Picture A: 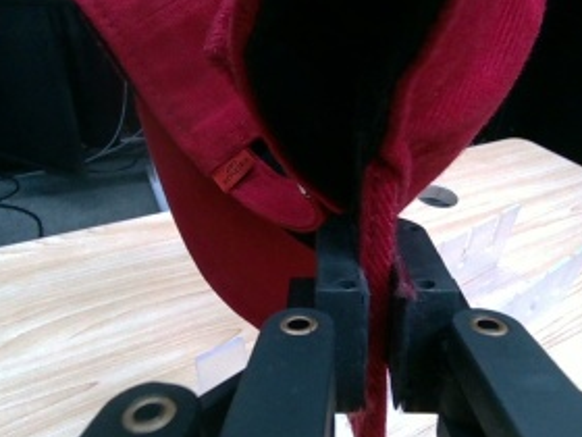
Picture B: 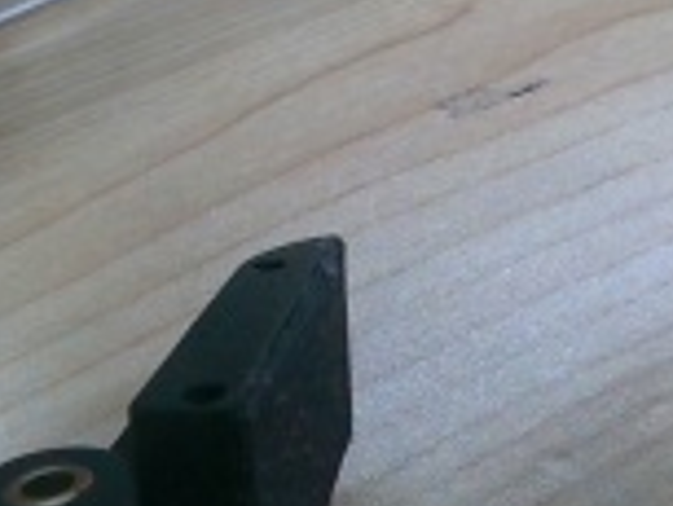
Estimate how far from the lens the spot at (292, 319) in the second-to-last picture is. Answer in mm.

74 mm.

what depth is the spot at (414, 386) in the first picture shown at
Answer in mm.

83 mm.

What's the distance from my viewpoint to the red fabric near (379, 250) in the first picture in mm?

87 mm.

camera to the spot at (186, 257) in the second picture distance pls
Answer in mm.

188 mm.

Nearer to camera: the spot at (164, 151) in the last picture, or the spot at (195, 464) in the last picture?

The spot at (195, 464) in the last picture.

